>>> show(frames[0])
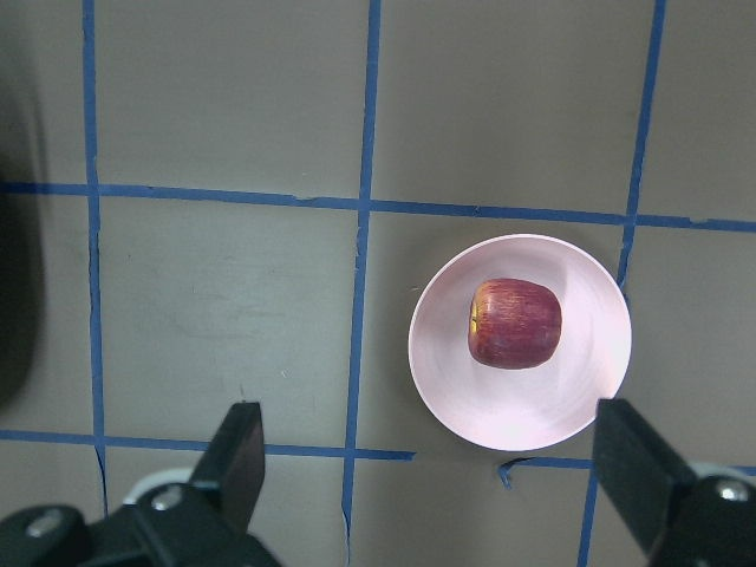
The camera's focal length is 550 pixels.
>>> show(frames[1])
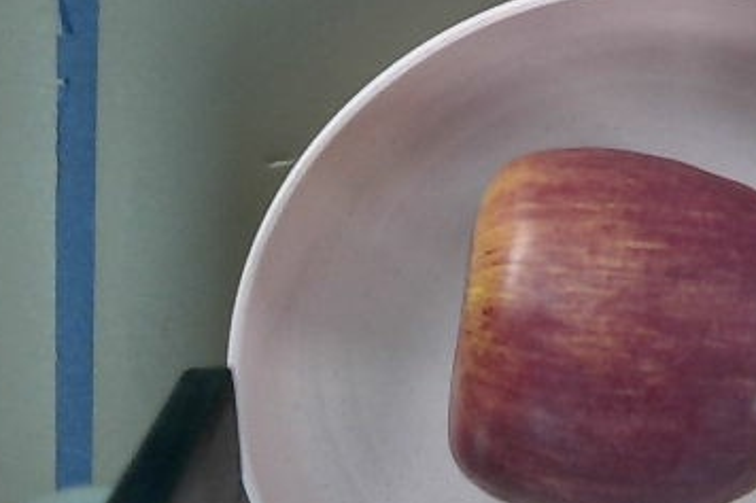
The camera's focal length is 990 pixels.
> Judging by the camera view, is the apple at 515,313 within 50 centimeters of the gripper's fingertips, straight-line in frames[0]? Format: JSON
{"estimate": true}
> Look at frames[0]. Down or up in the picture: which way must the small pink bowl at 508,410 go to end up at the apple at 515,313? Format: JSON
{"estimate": "up"}
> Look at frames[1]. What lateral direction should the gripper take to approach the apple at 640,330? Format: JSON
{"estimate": "right"}
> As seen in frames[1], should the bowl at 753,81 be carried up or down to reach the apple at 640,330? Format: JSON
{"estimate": "down"}
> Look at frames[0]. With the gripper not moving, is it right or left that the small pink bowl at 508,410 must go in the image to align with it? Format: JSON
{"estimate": "left"}
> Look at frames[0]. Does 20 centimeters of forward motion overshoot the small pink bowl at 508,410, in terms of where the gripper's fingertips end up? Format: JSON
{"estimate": false}
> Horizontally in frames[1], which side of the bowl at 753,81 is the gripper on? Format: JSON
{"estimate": "left"}
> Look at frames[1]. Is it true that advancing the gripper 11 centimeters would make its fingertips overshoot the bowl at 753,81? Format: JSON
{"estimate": true}
